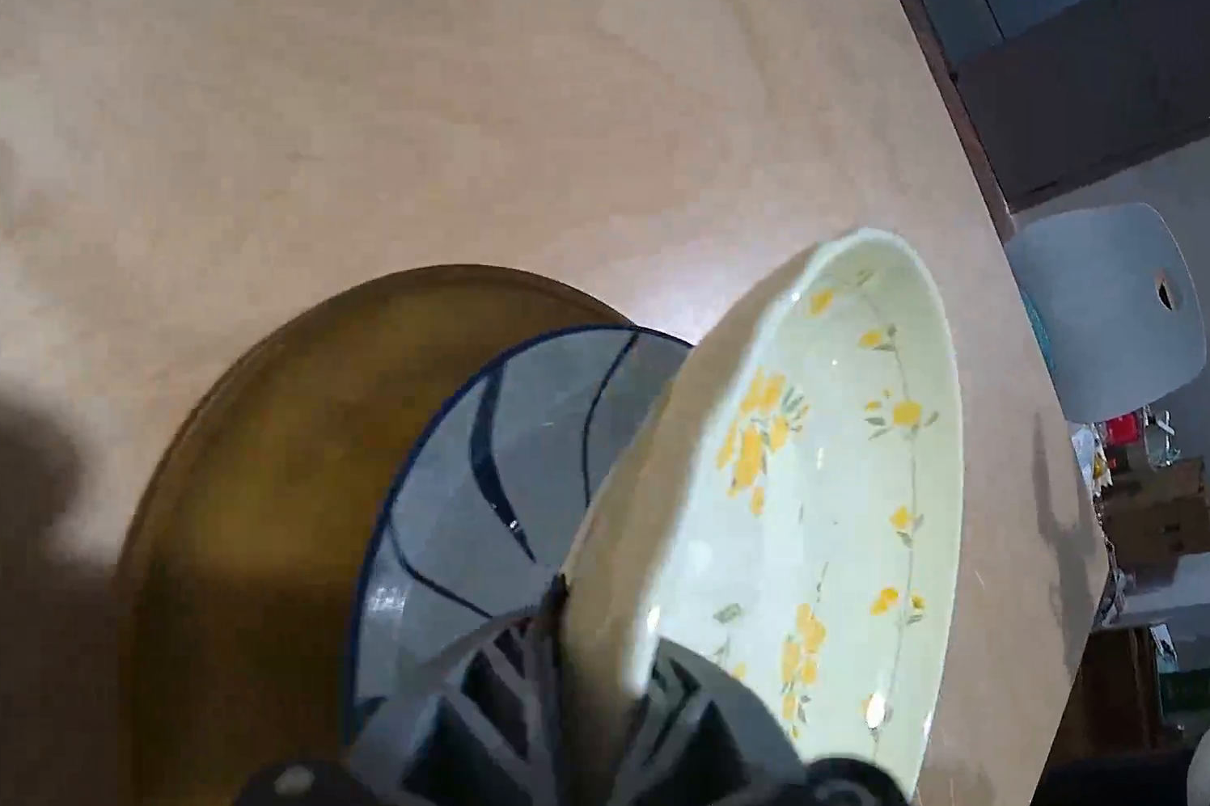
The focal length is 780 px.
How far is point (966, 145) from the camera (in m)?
3.64
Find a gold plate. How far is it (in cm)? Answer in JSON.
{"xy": [267, 489], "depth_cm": 17.0}
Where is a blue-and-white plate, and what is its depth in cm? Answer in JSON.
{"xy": [497, 484], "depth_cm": 22.1}
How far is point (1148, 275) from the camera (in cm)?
144.3
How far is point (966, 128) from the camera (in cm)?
368.7
